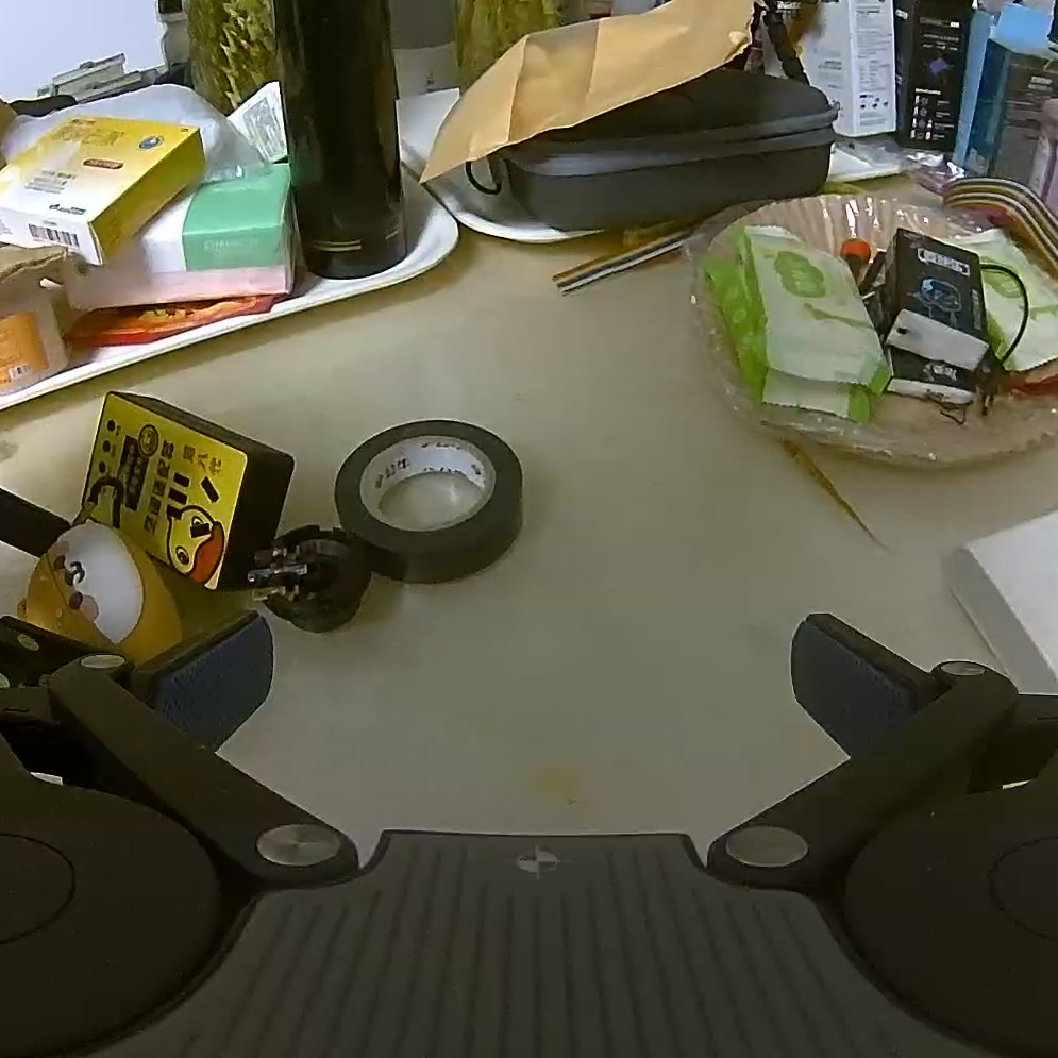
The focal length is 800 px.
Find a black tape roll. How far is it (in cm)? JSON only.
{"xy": [466, 544], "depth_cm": 28.4}
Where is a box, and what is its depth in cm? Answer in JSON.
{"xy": [931, 281], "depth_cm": 35.4}
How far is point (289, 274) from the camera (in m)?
0.418
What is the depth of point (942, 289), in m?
0.351
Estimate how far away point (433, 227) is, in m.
0.474
